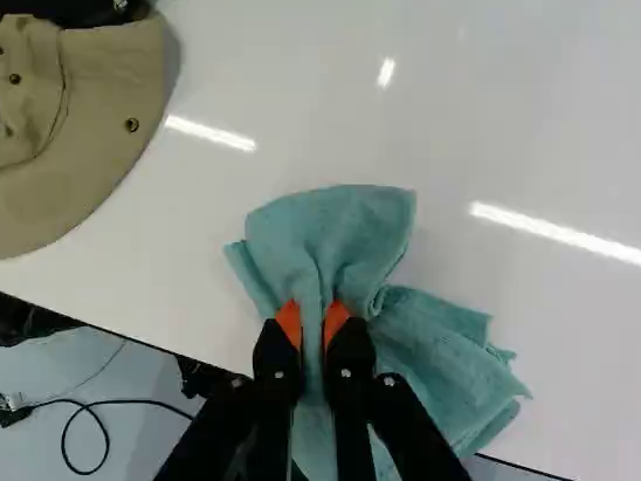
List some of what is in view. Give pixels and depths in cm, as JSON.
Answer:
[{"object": "towel", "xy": [332, 233], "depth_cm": 15.6}, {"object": "counter", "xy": [592, 344], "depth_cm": 19.6}]

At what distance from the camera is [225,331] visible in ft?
0.672

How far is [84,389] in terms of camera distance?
93.3 centimetres

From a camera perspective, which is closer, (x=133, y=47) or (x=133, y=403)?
(x=133, y=47)

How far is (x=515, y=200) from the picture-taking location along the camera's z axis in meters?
0.219

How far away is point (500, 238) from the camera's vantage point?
0.214m

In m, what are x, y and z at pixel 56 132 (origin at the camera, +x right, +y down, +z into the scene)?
(-0.231, -0.094, 0.239)

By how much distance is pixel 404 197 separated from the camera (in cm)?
16.1

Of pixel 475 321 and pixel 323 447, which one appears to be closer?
pixel 323 447

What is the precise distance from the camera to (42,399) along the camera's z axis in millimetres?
928

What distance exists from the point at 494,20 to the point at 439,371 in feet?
0.950

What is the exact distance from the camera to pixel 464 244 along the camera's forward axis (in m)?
0.213

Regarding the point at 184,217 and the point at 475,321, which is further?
the point at 184,217

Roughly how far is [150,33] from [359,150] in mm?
195

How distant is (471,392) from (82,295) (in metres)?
0.288

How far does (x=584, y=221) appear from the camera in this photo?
215 mm

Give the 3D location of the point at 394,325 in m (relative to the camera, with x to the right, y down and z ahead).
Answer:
(0.045, 0.052, 0.168)

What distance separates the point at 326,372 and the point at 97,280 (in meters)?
0.210
